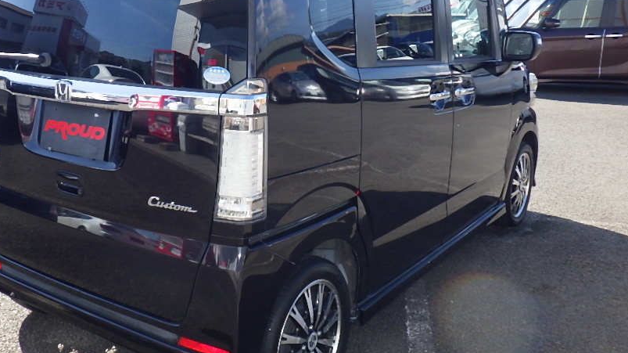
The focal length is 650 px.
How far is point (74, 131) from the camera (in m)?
2.092
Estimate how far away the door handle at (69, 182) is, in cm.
213.4
